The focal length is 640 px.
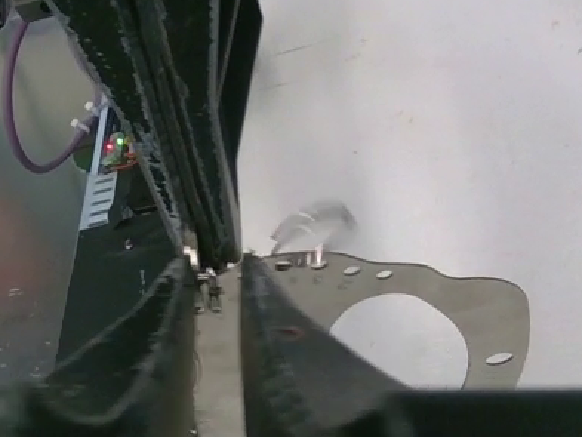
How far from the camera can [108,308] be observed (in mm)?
454

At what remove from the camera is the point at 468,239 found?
41.5 centimetres

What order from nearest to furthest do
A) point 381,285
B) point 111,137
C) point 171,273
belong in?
point 171,273 < point 381,285 < point 111,137

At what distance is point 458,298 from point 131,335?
0.325 m

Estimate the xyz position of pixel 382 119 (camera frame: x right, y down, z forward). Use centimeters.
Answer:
(6.8, -7.6, 49.1)

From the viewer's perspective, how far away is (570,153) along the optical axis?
43.3 centimetres

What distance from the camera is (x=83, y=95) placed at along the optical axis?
613mm

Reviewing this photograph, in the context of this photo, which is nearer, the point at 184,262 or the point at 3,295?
the point at 184,262

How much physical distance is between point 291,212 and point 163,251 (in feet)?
0.325

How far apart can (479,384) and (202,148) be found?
11.11 inches

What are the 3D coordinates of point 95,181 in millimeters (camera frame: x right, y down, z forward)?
(-169, -32, 535)

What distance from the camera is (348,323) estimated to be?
40.2cm

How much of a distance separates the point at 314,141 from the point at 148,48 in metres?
0.380

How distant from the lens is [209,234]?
139mm

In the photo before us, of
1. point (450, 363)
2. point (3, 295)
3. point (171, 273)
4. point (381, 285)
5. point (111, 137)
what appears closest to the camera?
point (171, 273)

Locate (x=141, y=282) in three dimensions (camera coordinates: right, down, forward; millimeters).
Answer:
(-110, 46, 459)

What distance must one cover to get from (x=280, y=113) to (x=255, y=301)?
422mm

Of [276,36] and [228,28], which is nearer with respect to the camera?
[228,28]

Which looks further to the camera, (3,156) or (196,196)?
(3,156)

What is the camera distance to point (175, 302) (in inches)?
4.29

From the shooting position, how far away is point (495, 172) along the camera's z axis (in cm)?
43.9

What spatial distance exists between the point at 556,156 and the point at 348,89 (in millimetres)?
164

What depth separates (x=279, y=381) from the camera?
0.079 m
